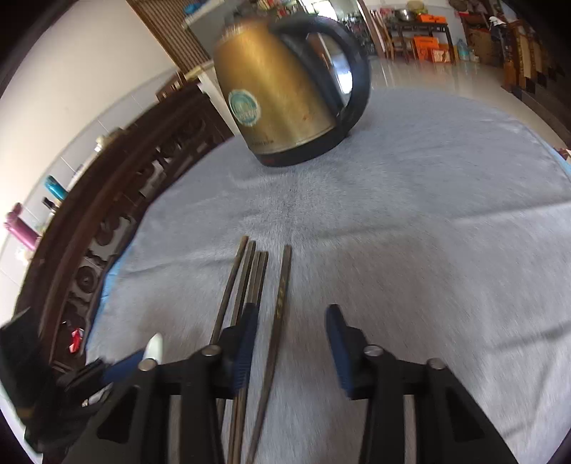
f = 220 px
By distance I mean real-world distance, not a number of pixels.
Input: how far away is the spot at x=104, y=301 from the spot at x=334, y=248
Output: Around 17.1 inches
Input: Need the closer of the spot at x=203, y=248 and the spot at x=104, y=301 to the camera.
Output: The spot at x=203, y=248
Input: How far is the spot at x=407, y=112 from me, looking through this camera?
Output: Around 9.6 inches
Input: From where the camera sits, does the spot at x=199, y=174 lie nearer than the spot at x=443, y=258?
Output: No
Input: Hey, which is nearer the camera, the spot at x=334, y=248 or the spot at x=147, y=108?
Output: The spot at x=334, y=248
